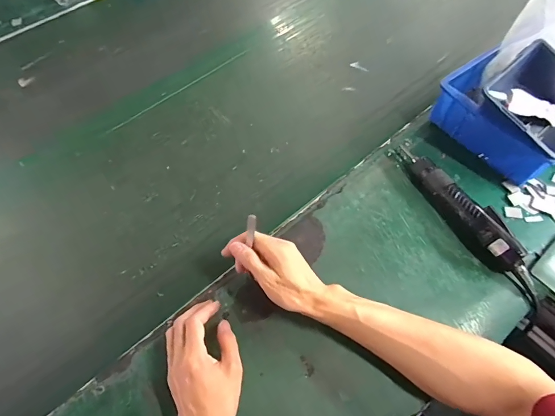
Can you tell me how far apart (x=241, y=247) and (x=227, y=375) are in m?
0.140

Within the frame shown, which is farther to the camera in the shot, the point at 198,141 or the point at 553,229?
the point at 198,141

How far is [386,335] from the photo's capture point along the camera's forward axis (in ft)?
1.273

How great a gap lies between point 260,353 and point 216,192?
26.5 centimetres

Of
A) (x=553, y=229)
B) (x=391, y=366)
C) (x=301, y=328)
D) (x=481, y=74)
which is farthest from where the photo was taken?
(x=481, y=74)

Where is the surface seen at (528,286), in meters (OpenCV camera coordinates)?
(0.321, 0.101, 0.444)

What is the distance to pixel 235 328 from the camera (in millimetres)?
441

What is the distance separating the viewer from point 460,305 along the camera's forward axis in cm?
45.0

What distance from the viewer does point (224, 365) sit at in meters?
0.382

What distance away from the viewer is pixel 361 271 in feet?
1.576

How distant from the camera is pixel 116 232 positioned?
71.8 cm

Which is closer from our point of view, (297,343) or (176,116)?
(297,343)

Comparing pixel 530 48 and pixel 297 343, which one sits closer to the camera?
pixel 297 343

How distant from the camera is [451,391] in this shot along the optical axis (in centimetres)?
36.8

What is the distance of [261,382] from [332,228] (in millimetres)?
228

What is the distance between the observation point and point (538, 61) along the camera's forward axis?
491 mm

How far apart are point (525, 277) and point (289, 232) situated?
0.312 meters

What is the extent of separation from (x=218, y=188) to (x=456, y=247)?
1.221 ft

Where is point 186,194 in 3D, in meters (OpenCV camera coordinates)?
(-0.147, -0.022, 0.559)

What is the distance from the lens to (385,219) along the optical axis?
519 millimetres

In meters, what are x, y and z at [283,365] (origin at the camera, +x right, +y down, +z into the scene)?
(0.007, 0.189, 0.418)

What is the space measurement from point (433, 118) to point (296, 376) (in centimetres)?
47.1

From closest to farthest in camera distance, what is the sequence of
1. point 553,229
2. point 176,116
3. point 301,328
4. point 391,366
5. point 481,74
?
1. point 391,366
2. point 301,328
3. point 553,229
4. point 481,74
5. point 176,116
